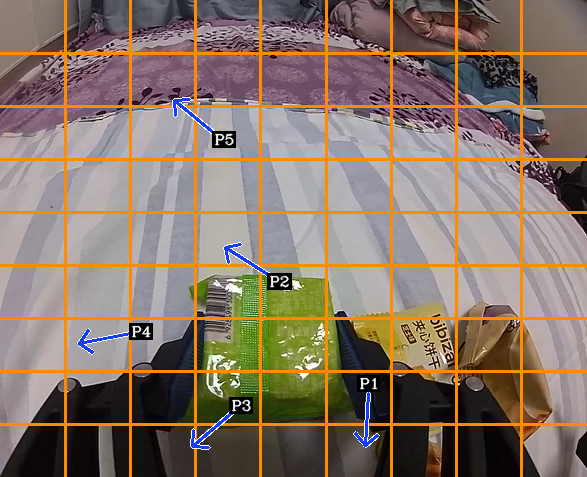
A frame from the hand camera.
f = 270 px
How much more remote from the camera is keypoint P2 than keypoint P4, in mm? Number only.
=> 57
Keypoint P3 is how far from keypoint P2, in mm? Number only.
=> 112
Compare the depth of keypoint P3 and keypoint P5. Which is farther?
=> keypoint P5
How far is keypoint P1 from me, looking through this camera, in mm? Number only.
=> 98
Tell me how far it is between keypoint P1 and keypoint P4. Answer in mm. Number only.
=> 155
